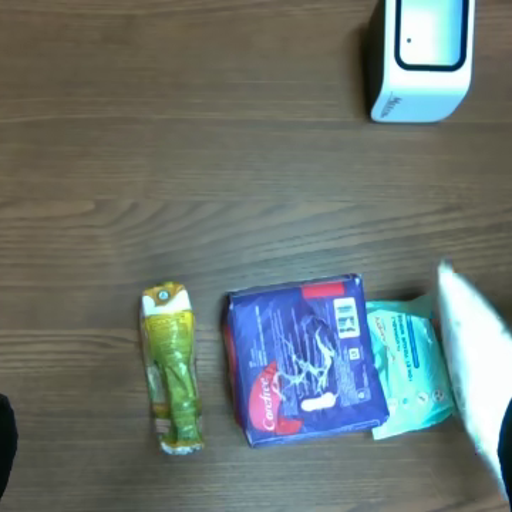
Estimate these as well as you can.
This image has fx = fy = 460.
If this image were displayed normally, would the barcode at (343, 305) show up on the right or left half? Answer: right
Hit the barcode sideways toward the farthest side edge of the frame. Which way is that, left or right? Answer: left
